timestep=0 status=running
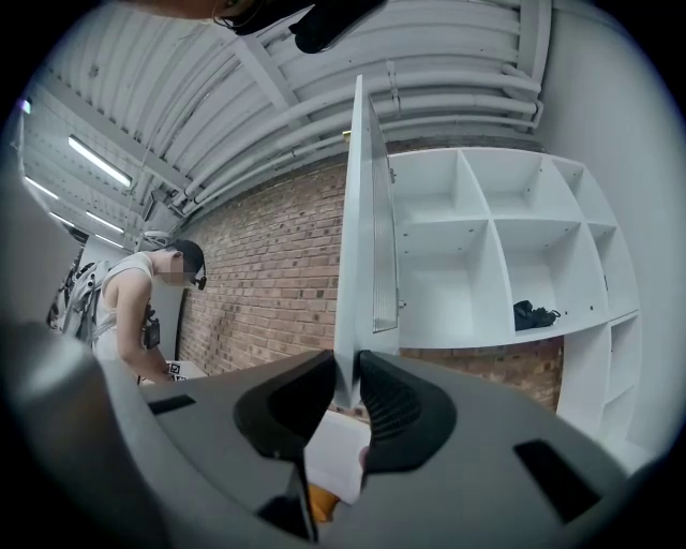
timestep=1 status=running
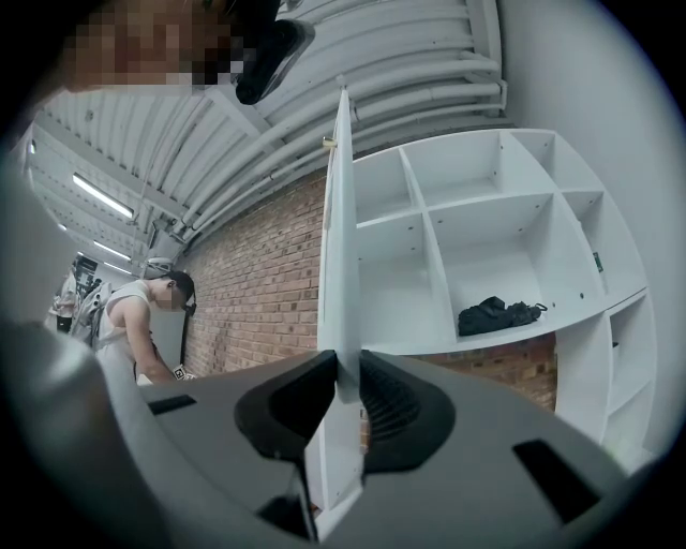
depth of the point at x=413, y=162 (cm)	53
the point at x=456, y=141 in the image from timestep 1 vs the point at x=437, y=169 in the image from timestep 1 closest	point at x=456, y=141 in the image from timestep 1
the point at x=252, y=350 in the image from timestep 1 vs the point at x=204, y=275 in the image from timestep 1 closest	point at x=252, y=350 in the image from timestep 1
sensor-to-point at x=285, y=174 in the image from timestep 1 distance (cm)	130
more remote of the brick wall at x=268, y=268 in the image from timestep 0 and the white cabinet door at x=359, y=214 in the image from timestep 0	brick wall
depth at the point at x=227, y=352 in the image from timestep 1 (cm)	96
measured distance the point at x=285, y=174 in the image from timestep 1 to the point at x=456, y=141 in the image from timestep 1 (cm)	136
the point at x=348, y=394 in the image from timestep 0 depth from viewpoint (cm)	10
